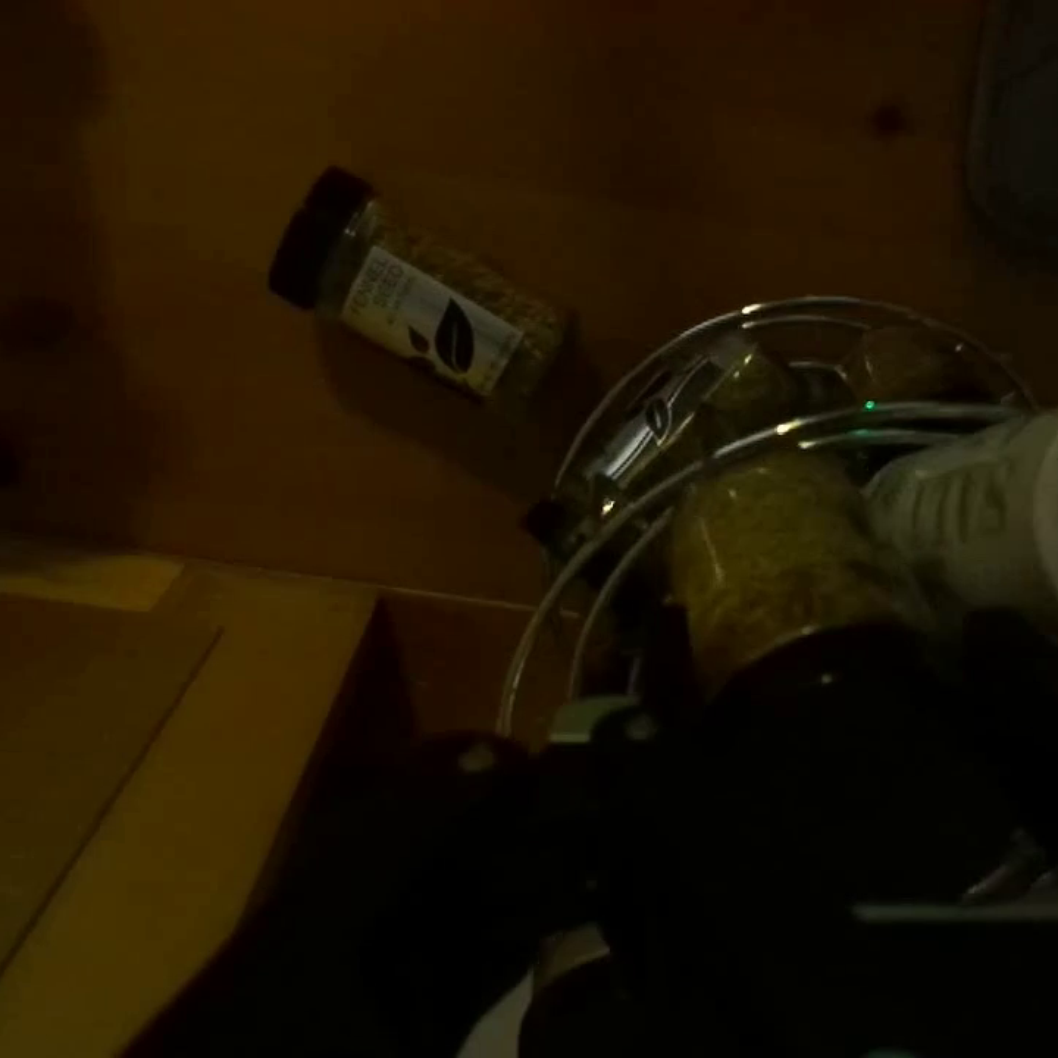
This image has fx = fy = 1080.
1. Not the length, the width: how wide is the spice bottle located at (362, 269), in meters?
Approx. 0.039 meters.
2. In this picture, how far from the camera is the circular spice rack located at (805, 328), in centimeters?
Approx. 36.8 centimeters.
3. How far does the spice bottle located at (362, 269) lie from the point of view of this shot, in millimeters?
Approx. 327 millimeters.
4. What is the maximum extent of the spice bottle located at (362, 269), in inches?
Approx. 3.4 inches.
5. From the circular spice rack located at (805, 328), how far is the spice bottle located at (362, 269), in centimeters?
Approx. 14.7 centimeters.
